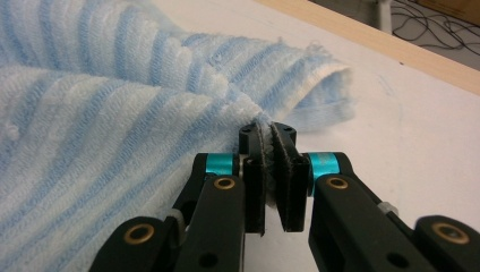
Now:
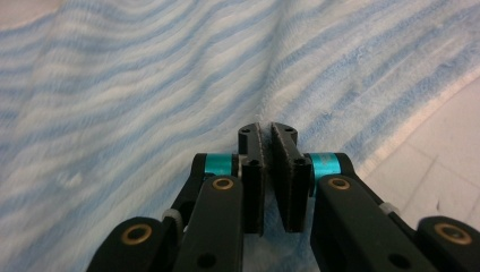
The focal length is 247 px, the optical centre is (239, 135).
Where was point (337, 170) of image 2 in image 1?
on the gripper
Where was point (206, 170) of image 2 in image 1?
on the gripper
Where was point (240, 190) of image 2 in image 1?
on the gripper
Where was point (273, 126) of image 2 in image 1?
on the gripper
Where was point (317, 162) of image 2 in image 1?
on the gripper
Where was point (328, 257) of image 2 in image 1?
on the gripper
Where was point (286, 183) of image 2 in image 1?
on the gripper
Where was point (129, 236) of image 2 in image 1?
on the gripper
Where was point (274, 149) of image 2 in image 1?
on the gripper
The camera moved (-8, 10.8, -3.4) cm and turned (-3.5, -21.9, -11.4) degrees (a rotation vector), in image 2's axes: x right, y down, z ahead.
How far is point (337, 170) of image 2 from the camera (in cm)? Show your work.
Match in image 1: it moves with the camera, so can't triangulate
Estimated depth ≈ 7.1 cm
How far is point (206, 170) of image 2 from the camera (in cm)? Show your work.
Match in image 1: it moves with the camera, so can't triangulate
Estimated depth ≈ 7.6 cm
